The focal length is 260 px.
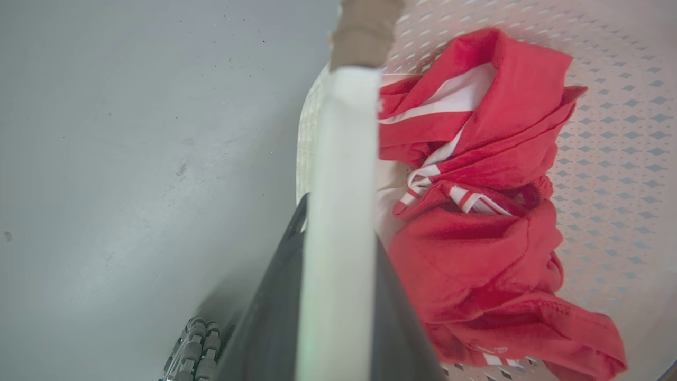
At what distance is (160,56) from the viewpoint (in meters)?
0.366

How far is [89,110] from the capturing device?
35.2cm

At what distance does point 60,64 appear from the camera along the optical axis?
0.333 meters

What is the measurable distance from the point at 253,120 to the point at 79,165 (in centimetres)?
25.5

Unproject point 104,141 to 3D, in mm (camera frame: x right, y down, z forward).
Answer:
(-337, -59, 362)

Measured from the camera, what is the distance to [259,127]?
0.411 m

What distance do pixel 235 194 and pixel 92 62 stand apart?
0.885 ft

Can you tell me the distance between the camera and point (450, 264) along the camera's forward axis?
19.8 cm

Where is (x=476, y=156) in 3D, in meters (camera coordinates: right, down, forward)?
(0.110, -0.020, 0.206)

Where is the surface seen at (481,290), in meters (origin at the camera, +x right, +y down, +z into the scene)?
(0.117, 0.088, 0.208)

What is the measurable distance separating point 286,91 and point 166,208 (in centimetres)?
26.0

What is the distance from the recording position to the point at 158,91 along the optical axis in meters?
0.372

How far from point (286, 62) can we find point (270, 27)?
0.057 m

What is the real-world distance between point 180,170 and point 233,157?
8.1 cm

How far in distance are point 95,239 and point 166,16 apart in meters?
0.344

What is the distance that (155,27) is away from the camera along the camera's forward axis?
358 mm

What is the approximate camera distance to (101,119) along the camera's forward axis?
357 millimetres

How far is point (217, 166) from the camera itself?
40.5 cm
